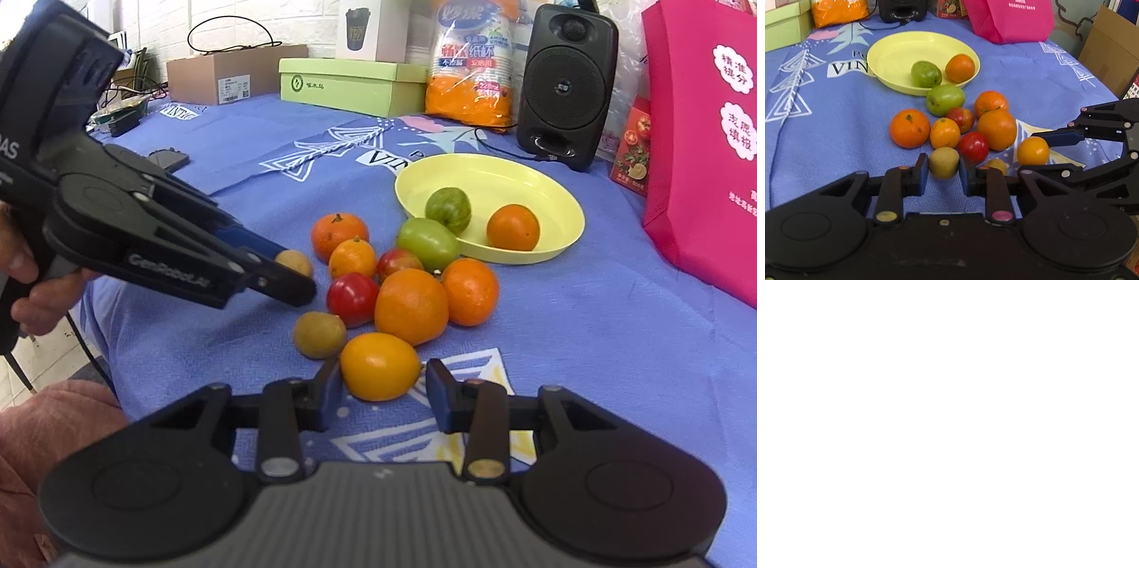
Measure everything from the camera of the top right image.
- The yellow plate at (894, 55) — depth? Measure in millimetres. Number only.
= 324
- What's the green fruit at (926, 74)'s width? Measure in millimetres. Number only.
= 41
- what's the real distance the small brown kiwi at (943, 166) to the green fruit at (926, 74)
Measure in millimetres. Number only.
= 144
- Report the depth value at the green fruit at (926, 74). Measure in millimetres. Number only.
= 252
